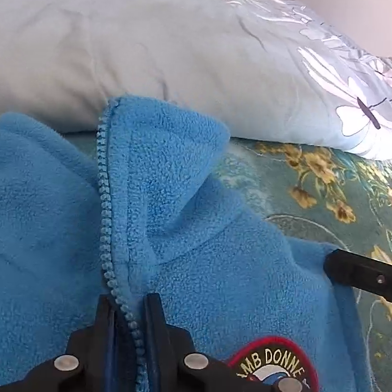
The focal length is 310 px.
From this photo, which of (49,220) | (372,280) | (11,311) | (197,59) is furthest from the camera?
(197,59)

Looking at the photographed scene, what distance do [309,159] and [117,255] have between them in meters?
0.280

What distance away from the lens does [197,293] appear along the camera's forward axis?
135 mm

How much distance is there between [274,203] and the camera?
0.857 ft

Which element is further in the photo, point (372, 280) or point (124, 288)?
point (372, 280)

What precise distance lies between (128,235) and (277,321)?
0.088 m

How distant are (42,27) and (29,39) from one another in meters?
0.025

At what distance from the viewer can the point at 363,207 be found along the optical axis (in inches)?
12.79

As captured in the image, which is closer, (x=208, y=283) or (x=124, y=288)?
(x=124, y=288)

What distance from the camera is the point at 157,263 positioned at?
0.131m

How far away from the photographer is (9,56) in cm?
18.6

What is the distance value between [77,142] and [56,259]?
4.95 inches

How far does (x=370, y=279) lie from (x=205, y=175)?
116mm

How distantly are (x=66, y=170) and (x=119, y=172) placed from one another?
43 millimetres

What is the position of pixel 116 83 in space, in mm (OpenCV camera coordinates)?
(-57, -88, 220)

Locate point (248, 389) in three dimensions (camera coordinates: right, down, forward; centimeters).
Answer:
(1.6, 4.9, 6.9)

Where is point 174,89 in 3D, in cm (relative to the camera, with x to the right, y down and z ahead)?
(-1.4, -8.7, 24.3)

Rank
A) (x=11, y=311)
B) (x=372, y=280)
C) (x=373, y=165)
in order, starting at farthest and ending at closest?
(x=373, y=165) > (x=372, y=280) > (x=11, y=311)

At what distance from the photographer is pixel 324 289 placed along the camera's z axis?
0.172 metres

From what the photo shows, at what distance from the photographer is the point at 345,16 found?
1.975 metres

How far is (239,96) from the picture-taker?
0.889ft

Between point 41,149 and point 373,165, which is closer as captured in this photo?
point 41,149

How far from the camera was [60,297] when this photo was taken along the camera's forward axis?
0.361 ft
